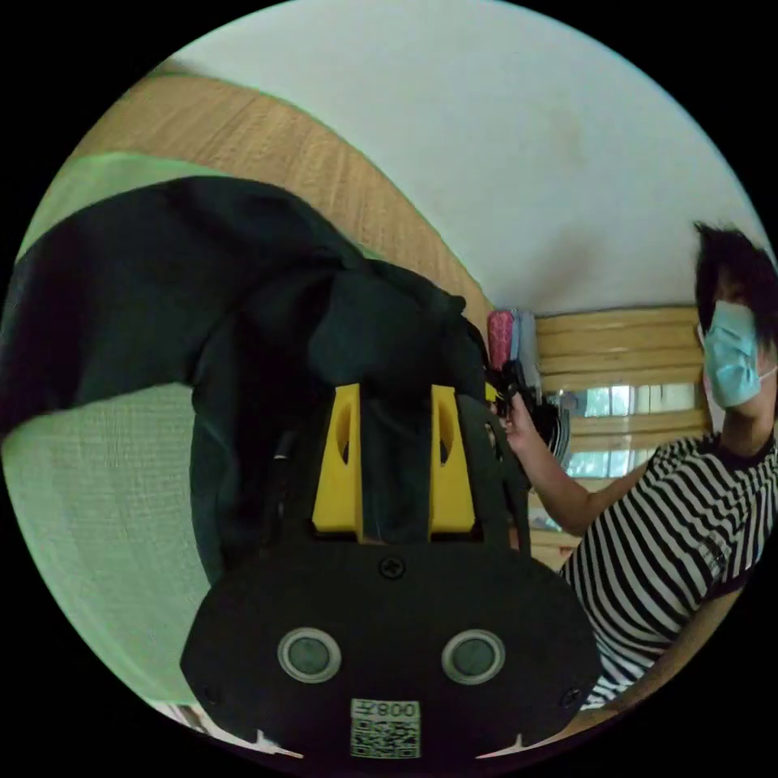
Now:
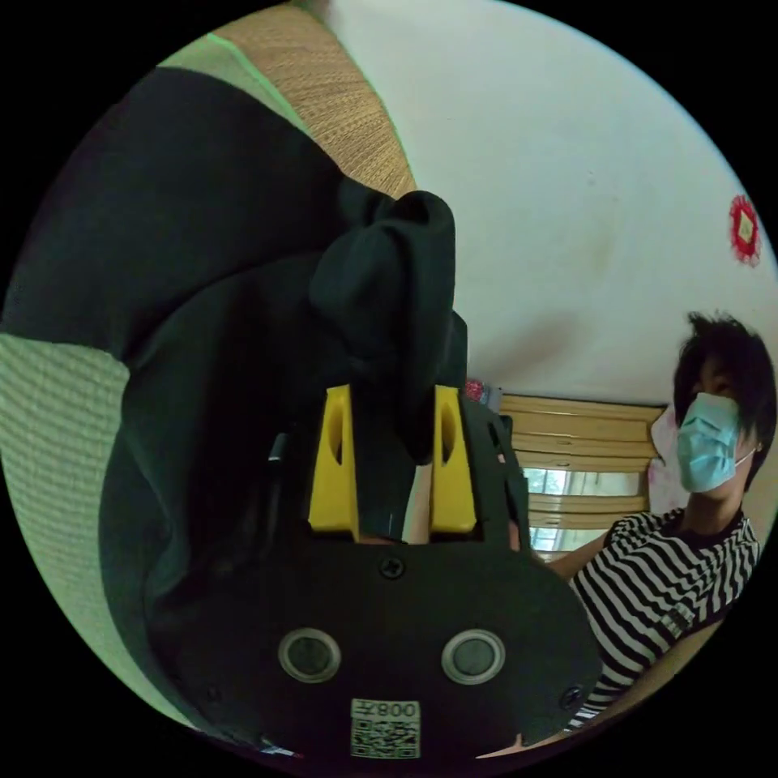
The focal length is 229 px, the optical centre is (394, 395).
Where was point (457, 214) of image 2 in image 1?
[423, 166]
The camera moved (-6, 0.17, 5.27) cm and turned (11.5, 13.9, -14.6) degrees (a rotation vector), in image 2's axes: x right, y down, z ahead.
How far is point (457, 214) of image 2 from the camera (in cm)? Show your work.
In image 1: (423, 166)
Lens distortion: too large to triangulate
Depth: about 41.9 cm
